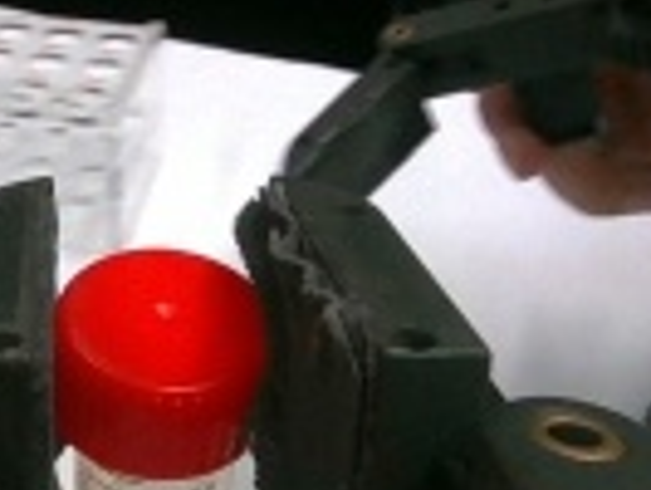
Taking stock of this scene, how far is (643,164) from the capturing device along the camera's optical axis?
10.36 inches

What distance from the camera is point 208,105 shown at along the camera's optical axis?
54.9 cm

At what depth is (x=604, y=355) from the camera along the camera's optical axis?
433 millimetres

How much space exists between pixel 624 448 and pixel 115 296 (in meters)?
0.043

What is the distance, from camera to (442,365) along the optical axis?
0.254ft

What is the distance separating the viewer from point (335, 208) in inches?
3.87

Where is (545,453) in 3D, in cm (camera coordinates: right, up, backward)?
(1.4, -1.3, -7.4)

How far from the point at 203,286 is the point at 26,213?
0.018 meters

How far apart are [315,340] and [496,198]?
42.7cm

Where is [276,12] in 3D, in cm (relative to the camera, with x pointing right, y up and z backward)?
(-5.0, 21.9, -101.9)

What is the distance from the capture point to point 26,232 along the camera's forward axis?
0.306 feet

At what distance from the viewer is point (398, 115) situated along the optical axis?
0.868ft

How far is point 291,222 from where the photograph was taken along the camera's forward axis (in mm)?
96

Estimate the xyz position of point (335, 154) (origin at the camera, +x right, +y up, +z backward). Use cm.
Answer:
(0.1, 2.1, -25.7)

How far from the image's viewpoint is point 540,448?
75 millimetres
